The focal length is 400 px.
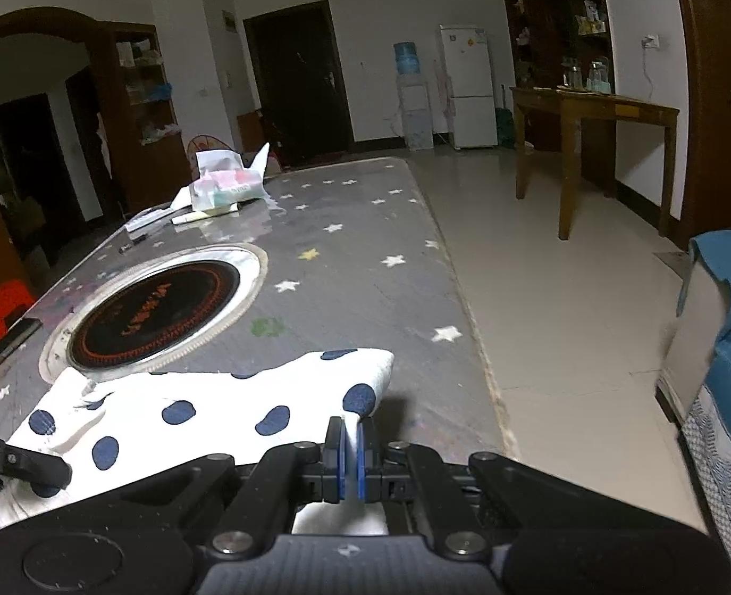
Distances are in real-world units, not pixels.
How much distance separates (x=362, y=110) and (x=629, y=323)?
4006 mm

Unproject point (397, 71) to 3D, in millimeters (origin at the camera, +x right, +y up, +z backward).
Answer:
(403, 2669, -4104)

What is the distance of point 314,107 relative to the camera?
4.390m

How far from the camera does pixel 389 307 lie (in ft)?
1.129

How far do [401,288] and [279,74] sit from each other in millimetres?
4811

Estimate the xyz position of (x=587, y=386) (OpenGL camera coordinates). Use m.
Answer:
(0.704, -0.264, -1.087)

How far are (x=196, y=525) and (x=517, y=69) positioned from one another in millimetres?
5036

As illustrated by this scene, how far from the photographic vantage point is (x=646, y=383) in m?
1.027

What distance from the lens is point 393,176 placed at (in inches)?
29.33

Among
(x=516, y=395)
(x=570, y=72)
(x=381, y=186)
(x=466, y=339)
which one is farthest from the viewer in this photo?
(x=570, y=72)

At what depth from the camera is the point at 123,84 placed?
2786 millimetres

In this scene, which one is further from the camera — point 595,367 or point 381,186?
point 595,367

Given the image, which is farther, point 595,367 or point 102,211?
point 102,211

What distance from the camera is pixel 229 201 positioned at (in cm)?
69.2

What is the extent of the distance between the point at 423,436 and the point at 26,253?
179.89 inches

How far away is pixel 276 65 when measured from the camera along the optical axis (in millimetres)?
4132

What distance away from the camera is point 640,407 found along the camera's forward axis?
37.74 inches

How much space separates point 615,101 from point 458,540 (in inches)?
86.88

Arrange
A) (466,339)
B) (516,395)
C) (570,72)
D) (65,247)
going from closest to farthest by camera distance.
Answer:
(466,339) → (516,395) → (570,72) → (65,247)

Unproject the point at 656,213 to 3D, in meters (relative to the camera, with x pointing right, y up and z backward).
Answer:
(1.823, 0.566, -1.951)

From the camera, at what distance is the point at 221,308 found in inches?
15.48

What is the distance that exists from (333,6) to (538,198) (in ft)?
10.959

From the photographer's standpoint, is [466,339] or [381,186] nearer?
[466,339]
